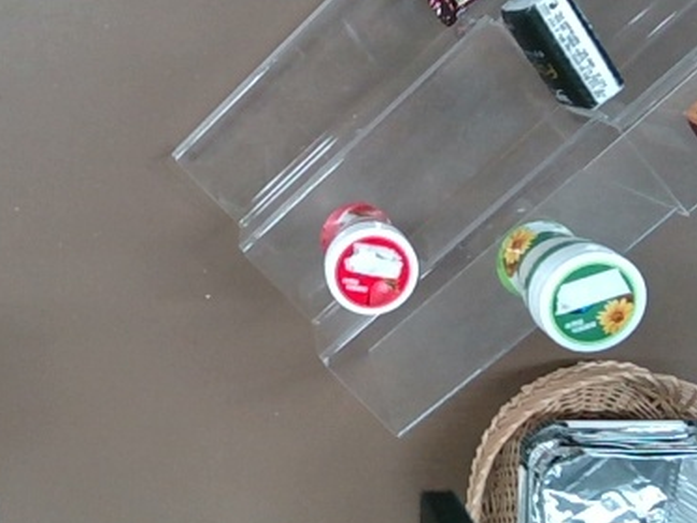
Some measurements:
Please report the distance between the lens and the spot at x=526, y=423. I need it in cm. Just the number. 63.2
Looking at this photo, what's the depth of the spot at x=45, y=180? I need it in cm. Just the number. 56.1
Quick check: how far is the spot at x=432, y=19 from the spot at x=526, y=423? I need it in cm. Just the number. 33.0
how far is it the spot at x=249, y=161 to the spot at x=643, y=116
I need it in cm. Just the number. 27.3
Report the depth value at the spot at x=98, y=157. I need it in cm. Just the number. 55.9
In this photo, does the spot at x=165, y=357 lie less than 30 centimetres from the point the shot was taken from? Nope
Work out how far the spot at x=45, y=180 is from the spot at x=165, y=357. I need it in cm. Just the number. 17.5
Estimate depth: the spot at x=643, y=116. I need it in cm. Just the number. 50.1
